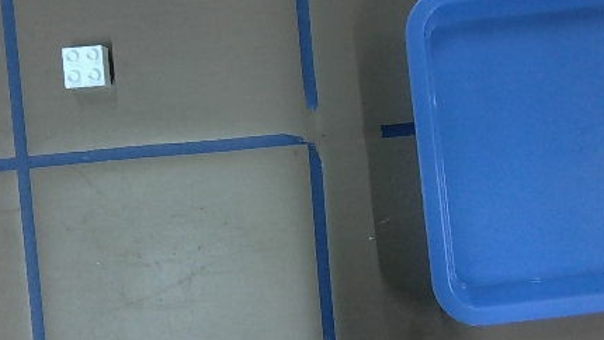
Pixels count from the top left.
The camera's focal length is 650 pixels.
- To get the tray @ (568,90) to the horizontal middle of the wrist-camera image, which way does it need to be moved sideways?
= left
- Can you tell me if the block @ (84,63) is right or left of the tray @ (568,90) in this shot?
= left
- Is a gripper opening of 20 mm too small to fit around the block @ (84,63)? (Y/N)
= Y
